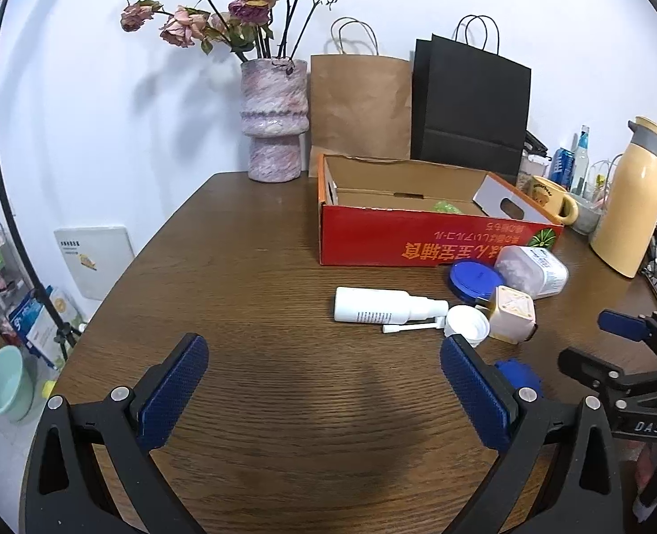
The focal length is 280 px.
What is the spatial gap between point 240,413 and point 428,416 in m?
0.124

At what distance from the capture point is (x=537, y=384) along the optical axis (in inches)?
5.90

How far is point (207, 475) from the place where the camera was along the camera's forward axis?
4.53 inches

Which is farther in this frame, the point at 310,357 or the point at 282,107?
the point at 282,107

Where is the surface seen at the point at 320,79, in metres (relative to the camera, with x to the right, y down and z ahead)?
(-0.013, -0.365, 0.447)

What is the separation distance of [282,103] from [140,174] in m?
0.450

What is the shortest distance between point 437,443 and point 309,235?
270 mm

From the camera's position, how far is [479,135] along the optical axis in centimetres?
44.7

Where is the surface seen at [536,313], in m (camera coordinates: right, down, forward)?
(0.227, 0.054, 0.235)

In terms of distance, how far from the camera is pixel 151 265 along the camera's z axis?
274mm

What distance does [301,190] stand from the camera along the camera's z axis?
0.473 meters

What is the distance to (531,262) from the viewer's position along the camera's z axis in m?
0.237

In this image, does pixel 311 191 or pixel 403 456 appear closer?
pixel 403 456

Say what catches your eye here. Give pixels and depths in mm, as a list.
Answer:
- white cap (467, 325): 205 mm
- red cardboard box (437, 243): 275 mm
- blue round lid (474, 279): 258 mm
- brown paper bag (361, 109): 466 mm
- black bag (470, 109): 419 mm
- white-and-gold cube (512, 313): 192 mm

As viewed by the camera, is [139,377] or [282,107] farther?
[282,107]

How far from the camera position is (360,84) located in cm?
44.2

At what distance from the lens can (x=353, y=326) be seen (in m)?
0.224

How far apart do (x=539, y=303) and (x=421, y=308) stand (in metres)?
0.172
